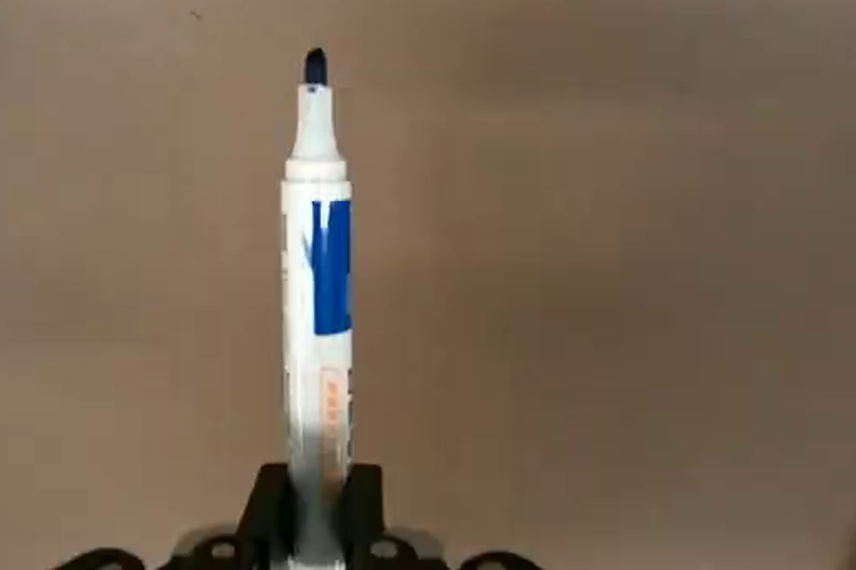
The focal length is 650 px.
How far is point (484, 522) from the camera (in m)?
0.32
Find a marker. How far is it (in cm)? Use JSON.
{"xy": [314, 190], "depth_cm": 12.6}
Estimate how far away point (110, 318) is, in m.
0.28
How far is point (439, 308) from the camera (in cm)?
27.2
